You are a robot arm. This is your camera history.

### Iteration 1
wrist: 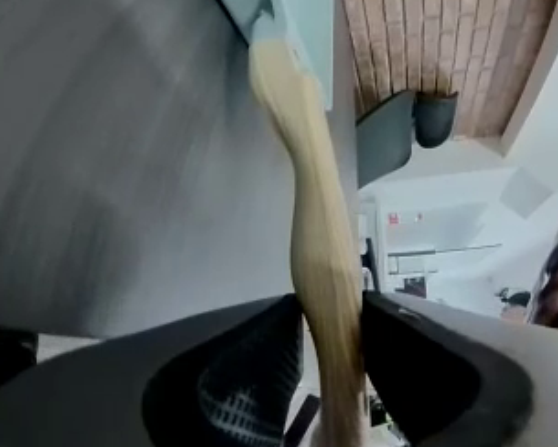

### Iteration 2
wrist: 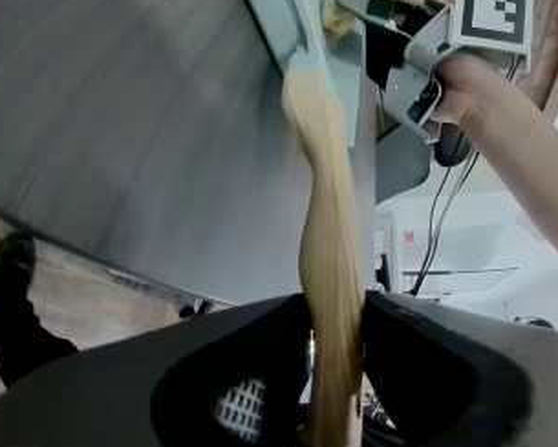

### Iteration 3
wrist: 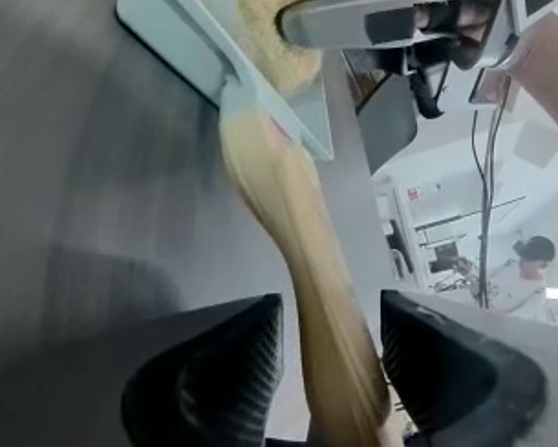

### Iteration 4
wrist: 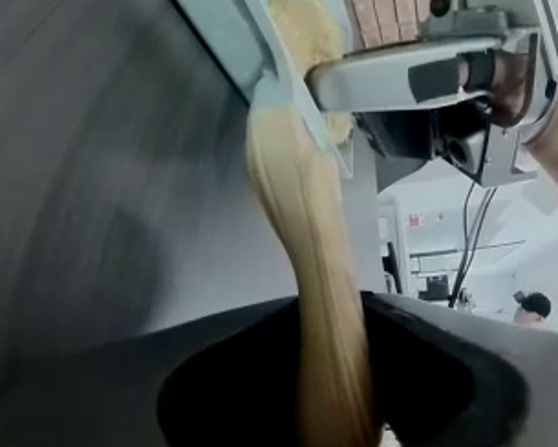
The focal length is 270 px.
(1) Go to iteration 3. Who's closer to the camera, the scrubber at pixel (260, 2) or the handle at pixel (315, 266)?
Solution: handle
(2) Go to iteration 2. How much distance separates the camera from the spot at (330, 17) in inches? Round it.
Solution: 9
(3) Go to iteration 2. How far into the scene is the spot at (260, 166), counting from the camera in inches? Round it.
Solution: 6
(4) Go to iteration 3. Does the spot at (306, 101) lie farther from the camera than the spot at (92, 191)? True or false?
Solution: true
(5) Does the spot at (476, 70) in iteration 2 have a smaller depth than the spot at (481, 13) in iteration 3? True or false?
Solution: false
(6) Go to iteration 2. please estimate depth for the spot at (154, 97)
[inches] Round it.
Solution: 3
